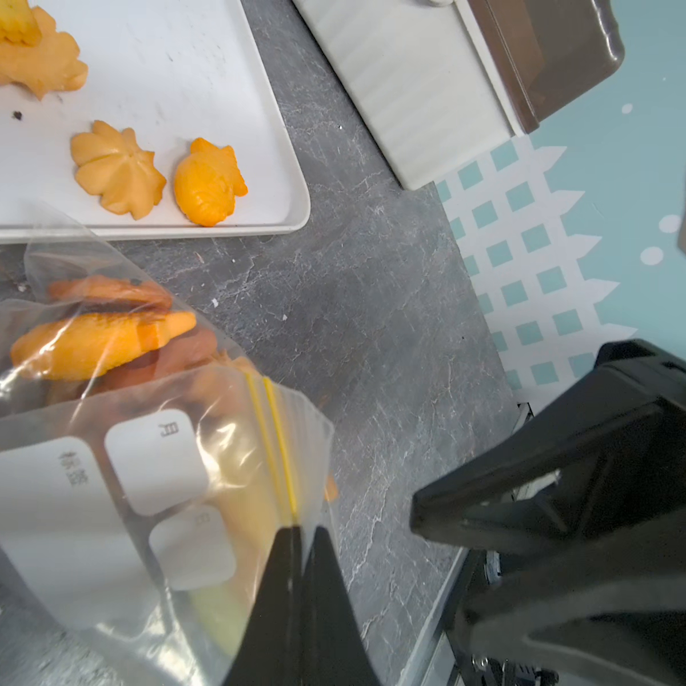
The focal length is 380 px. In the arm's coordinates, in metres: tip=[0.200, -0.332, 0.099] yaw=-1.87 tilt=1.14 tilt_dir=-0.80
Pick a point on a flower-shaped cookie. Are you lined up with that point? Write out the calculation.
Flower-shaped cookie: at (119, 175)
Where the gripper would land if lowered vertically: (138, 545)
Error right in the image ~ -0.041 m
Error up in the image ~ 0.141 m
Image right, in the arm's axes = (cos(yaw), sin(yaw)) = (cos(-1.87), sin(-1.87)) = (-0.295, -0.956)
Image up, in the arm's axes = (-sin(yaw), cos(yaw)) = (0.956, -0.295)
Move = error right * image right + error up * image up = -0.041 * (-0.295, -0.956) + 0.141 * (0.956, -0.295) = (0.147, -0.002) m
Goal = tip + move = (0.200, -0.332) + (0.147, -0.002) = (0.347, -0.334) m
Distance to move = sqrt(0.147**2 + (-0.002)**2) = 0.147 m
Lined up (within 0.02 m)? 0.147 >= 0.02, so no
